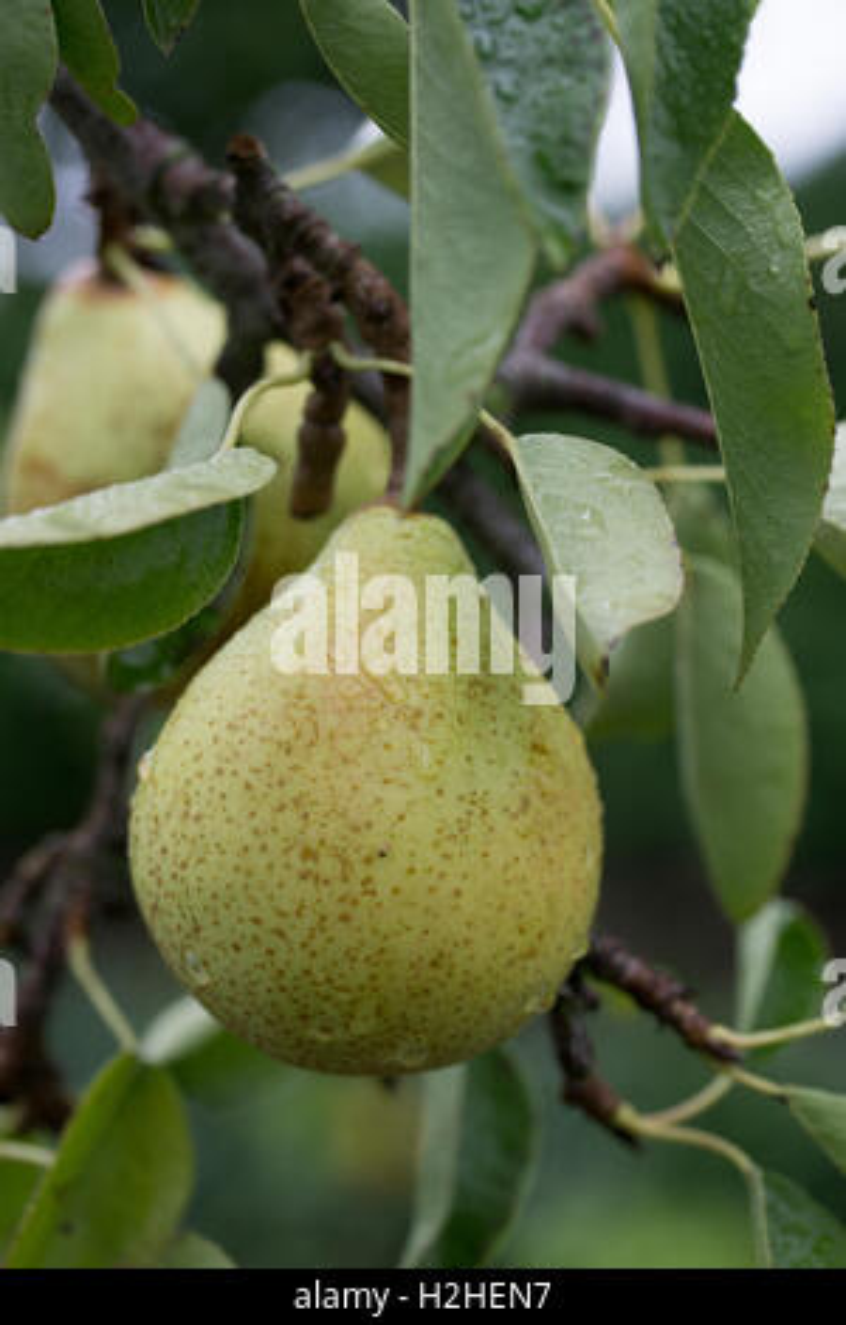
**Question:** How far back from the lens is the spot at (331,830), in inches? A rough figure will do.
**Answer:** The camera is 14 in from the spot at (331,830).

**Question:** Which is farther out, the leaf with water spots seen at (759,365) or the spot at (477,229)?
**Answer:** The leaf with water spots seen at (759,365), I'd say.

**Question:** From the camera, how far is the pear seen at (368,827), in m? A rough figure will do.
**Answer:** It's about 0.36 m away.

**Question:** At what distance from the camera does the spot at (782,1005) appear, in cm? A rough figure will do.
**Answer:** The spot at (782,1005) sits about 49 cm away.

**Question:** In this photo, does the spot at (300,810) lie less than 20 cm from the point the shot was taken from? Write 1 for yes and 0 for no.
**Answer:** 0

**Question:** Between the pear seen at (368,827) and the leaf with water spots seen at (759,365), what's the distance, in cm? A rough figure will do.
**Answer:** It's about 9 cm.

